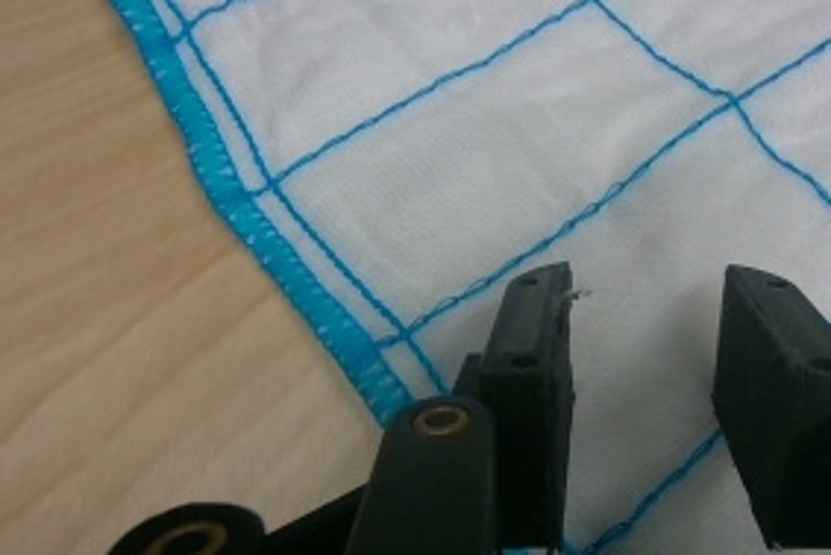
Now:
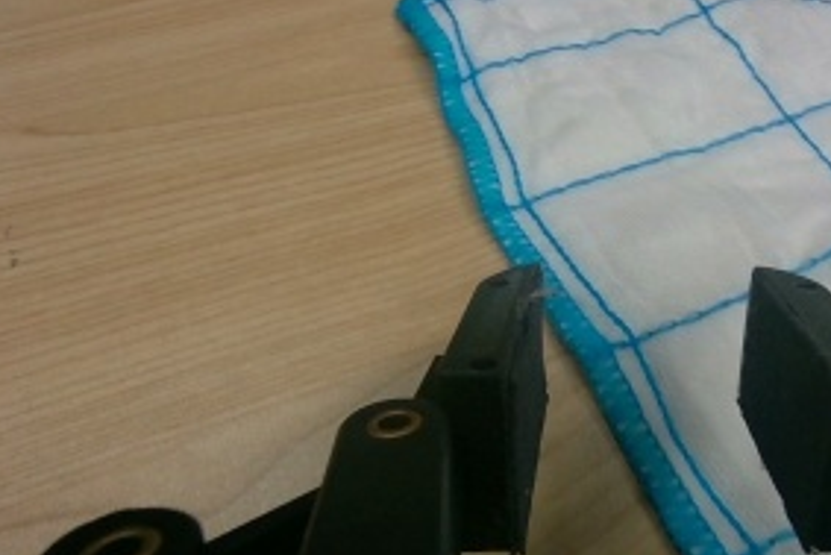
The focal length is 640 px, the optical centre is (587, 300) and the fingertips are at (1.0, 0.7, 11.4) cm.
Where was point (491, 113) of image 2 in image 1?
[214, 75]
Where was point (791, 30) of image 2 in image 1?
out of view
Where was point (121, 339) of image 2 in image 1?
out of view
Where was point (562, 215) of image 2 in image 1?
[314, 190]
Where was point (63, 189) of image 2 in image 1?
out of view
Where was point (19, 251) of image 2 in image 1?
out of view
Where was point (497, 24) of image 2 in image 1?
out of view
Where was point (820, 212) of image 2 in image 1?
[631, 116]
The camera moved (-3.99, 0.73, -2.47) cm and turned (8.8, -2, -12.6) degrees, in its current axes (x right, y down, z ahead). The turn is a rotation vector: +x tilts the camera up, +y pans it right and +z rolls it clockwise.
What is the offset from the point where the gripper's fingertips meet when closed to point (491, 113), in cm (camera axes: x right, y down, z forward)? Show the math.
In image 1: (214, 75)
Lens distortion: small
Corrected for the turn = (214, 75) rotated by (-8.8, 2, 12.6) degrees = (304, 115)
Parallax in x = 304 - 491 = -187 px
Pixels from centre = 304 - 587 = -283 px
Depth = (focal length · move right - pixels from centre · move ahead) / parallax = (640 · (-3.99) - (-283) · (-2.47)) / (-187) = (-2553.6 - 699.01) / (-187) = -3252.61 / (-187) = 17.4 cm
Right of the camera = (x - centre x) · depth / focal length = (491 - 587) · 17.4 / 640 = -2.6 cm
Down from the camera = (y - centre y) · depth / focal length = (113 - 300) · 17.4 / 640 = -5.1 cm
Offset = (right, down, depth) - fingertips = (-2.6, -5.1, 17.4) - (1.0, 0.7, 11.4) = (-3.6, -5.8, 6.0) cm
Between the fingers? no
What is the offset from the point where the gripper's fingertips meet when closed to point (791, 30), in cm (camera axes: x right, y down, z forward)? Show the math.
In image 1: out of view, so can't triangulate
Depth ≈ 20.8 cm
Right of the camera = (x - centre x) · depth / focal length = (791 - 587) · 20.8 / 640 = 6.6 cm
Down from the camera = (y - centre y) · depth / focal length = (30 - 300) · 20.8 / 640 = -8.8 cm
Offset = (right, down, depth) - fingertips = (6.6, -8.8, 20.8) - (1.0, 0.7, 11.4) = (5.6, -9.5, 9.4) cm
Between the fingers? no
